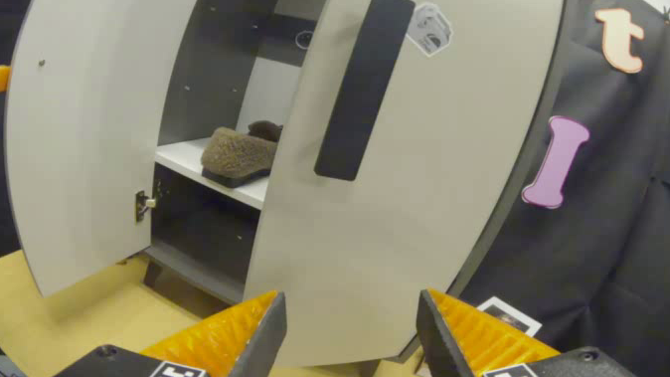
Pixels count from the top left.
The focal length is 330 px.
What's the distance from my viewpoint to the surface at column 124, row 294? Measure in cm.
50.8 cm.
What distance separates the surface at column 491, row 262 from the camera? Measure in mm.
988 mm.
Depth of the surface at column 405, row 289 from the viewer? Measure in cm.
32.6 cm.
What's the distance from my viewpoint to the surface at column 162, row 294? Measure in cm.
55.4 cm.
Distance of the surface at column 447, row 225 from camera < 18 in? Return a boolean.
True
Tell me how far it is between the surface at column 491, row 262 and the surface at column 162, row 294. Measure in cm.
99.9 cm.
